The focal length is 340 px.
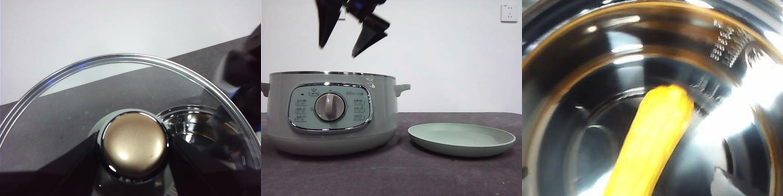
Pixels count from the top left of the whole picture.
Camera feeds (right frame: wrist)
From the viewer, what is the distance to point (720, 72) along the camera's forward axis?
0.881 feet

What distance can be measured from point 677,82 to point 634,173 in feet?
0.310

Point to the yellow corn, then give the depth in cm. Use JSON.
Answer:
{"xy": [642, 163], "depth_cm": 22.9}

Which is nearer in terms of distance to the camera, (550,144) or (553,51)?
(553,51)

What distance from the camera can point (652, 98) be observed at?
0.247m

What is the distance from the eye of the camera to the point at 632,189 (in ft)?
0.734

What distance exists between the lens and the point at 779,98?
9.23 inches

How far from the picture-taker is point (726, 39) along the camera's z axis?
0.235 meters

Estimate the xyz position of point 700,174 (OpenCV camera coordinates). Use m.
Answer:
(0.041, 0.066, 0.293)

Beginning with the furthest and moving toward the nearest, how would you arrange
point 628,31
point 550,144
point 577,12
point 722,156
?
point 722,156
point 550,144
point 628,31
point 577,12

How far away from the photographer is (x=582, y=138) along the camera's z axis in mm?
293

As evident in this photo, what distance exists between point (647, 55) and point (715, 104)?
7.2 cm

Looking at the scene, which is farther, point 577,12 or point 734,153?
point 734,153

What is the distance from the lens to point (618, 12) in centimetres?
23.5

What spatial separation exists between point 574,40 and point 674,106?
87 mm

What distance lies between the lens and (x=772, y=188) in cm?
26.1

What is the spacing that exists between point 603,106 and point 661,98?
0.240 feet

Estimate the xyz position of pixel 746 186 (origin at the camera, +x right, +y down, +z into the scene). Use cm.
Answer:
(3.2, 3.0, 11.7)
